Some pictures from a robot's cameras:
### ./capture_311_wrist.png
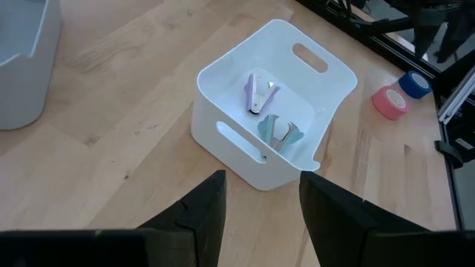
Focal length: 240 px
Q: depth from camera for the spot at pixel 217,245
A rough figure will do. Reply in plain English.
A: The camera is 85 mm from the spot at pixel 217,245.
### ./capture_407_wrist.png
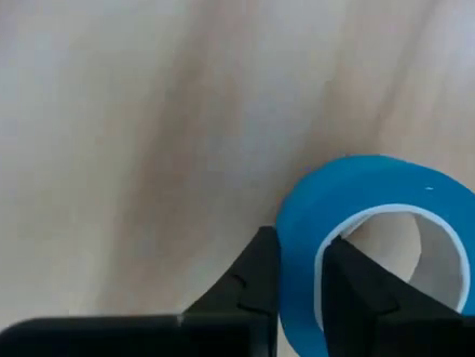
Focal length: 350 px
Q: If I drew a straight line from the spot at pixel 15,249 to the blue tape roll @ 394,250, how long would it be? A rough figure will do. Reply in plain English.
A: About 121 mm.
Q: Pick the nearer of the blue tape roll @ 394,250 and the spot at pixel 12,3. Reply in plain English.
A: The spot at pixel 12,3, I think.
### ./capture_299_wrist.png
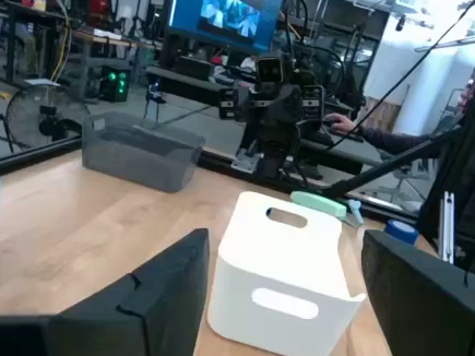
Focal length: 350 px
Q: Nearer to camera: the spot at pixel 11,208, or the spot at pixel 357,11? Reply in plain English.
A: The spot at pixel 11,208 is closer to the camera.
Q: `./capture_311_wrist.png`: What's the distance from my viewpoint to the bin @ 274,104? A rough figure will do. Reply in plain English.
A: The bin @ 274,104 sits about 345 mm away.
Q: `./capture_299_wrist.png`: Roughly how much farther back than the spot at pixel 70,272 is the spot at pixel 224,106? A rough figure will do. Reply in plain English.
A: Just about 264 mm.
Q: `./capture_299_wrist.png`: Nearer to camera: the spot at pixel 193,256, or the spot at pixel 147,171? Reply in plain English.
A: Should be the spot at pixel 193,256.
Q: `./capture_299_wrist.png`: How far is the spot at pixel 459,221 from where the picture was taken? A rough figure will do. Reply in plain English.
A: 804 mm from the camera.
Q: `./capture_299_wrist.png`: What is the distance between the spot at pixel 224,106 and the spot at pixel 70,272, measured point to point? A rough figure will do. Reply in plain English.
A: approx 377 mm
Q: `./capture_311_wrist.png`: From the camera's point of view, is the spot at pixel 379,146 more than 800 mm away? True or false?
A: False
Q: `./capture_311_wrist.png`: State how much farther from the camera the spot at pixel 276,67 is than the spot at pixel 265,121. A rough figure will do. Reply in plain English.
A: 64 mm.
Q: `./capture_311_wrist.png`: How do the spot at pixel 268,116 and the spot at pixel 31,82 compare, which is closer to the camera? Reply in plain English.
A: Going with the spot at pixel 31,82.
